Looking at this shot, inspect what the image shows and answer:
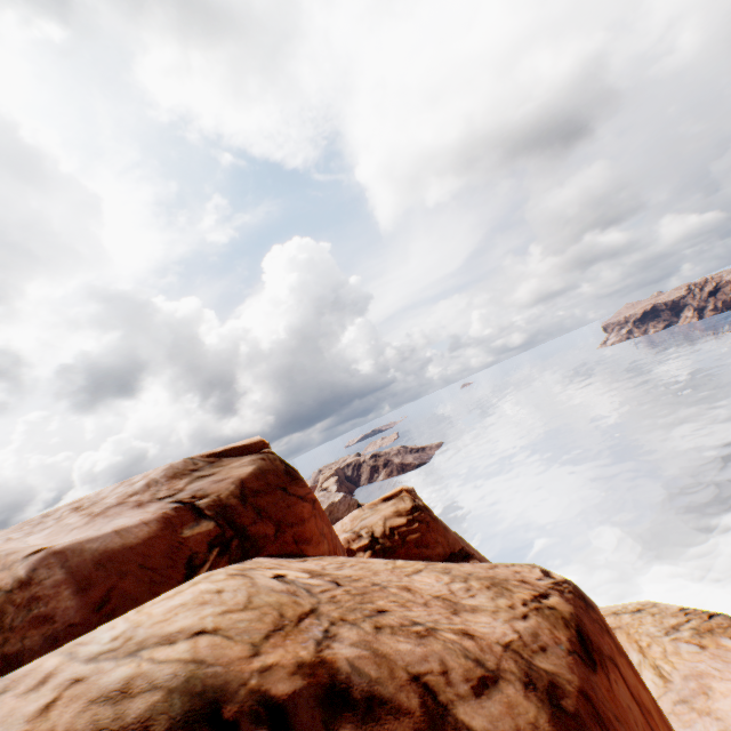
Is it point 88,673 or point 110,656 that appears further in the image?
point 110,656

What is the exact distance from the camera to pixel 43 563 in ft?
22.0

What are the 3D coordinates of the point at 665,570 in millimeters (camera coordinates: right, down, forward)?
(29890, 20439, 36438)

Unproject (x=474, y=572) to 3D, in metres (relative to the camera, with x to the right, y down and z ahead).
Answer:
(2.59, 4.92, 8.68)

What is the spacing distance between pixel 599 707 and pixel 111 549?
8901 mm

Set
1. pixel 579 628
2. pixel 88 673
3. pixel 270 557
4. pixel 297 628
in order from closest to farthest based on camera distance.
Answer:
pixel 88 673, pixel 297 628, pixel 579 628, pixel 270 557

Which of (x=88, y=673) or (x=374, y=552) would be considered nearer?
(x=88, y=673)

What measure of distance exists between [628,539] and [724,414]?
3823 centimetres

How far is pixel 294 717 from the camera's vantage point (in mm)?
3379

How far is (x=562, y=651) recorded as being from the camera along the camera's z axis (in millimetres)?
5781

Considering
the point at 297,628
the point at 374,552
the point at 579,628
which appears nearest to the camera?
the point at 297,628

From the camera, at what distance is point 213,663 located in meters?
3.72

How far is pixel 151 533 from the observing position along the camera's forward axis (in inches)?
329

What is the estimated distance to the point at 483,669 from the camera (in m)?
4.75

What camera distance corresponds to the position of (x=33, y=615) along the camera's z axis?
19.2 ft

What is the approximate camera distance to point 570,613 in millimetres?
7207

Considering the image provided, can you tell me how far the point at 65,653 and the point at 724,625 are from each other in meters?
19.0

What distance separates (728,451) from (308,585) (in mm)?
69128

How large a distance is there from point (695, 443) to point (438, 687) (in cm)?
7432

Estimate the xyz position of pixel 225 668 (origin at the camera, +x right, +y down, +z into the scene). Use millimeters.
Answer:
(-1400, 3034, 3656)

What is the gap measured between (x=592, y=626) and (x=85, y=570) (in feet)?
33.2

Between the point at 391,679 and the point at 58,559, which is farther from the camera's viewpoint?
the point at 58,559

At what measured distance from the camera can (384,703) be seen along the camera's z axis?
3.82 metres
